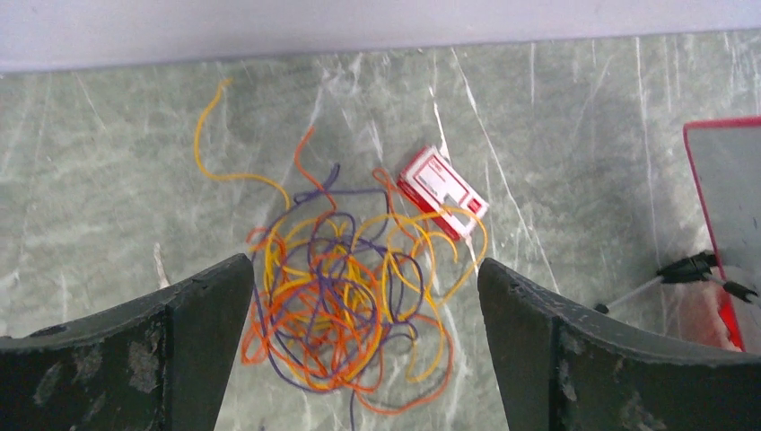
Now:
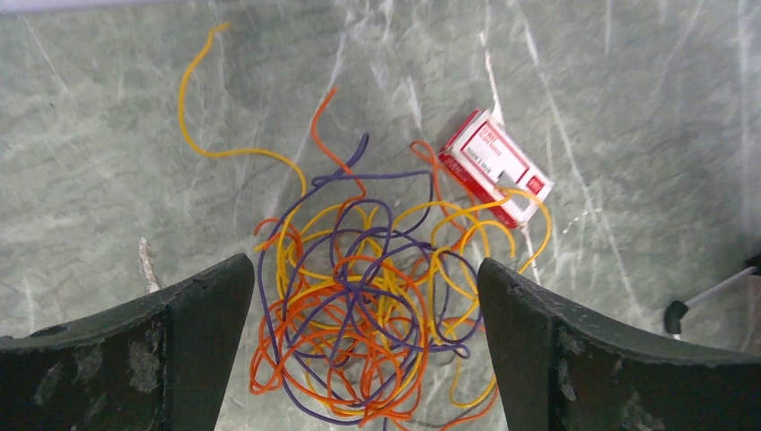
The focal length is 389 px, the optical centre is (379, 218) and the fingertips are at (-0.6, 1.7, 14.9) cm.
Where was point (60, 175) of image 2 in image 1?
[95, 192]
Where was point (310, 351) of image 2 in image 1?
[290, 336]
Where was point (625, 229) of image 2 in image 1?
[553, 244]
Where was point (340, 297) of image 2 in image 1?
[316, 291]
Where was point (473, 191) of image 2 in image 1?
[424, 210]
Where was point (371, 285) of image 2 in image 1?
[340, 281]
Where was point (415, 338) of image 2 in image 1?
[376, 327]
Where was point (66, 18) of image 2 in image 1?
[108, 74]
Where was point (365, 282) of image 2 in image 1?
[336, 278]
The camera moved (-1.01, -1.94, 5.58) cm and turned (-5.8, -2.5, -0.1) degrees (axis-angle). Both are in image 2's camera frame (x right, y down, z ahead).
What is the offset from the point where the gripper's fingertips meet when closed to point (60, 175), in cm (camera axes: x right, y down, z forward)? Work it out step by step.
In image 1: (95, 192)
Lens distortion: small
Corrected for the turn = (95, 192) rotated by (5.8, 2.5, 0.1) degrees = (117, 153)
Disparity in x = 117 - 60 = 57 px
Pixels from centre = 117 - 379 = -262 px
Depth = (focal length · move right - pixels from centre · move ahead) / disparity = (389 · (-1.01) - (-262) · 5.58) / 57 = (-392.89 - (-1461.96)) / 57 = 1069.07 / 57 = 18.8 cm
Right of the camera ≈ -15.7 cm
Down from the camera ≈ -2.1 cm
Offset = (right, down, depth) - fingertips = (-15.7, -2.1, 18.8) - (-0.6, 1.7, 14.9) = (-15.1, -3.8, 3.9) cm
Would closing now pinch that exact spot? no
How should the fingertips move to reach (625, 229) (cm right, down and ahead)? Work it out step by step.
In image 1: (553, 244)
Lens distortion: small
Corrected for the turn = (553, 244) rotated by (5.8, 2.5, 0.1) degrees = (573, 205)
Disparity in x = 573 - 625 = -52 px
Pixels from centre = 573 - 379 = 194 px
Depth = (focal length · move right - pixels from centre · move ahead) / disparity = (389 · (-1.01) - 194 · 5.58) / (-52) = (-392.89 - 1082.52) / (-52) = -1475.41 / (-52) = 28.4 cm
Right of the camera ≈ 18.2 cm
Down from the camera ≈ 0.8 cm
Offset = (right, down, depth) - fingertips = (18.2, 0.8, 28.4) - (-0.6, 1.7, 14.9) = (18.8, -0.9, 13.5) cm
Would closing now pinch that exact spot? no
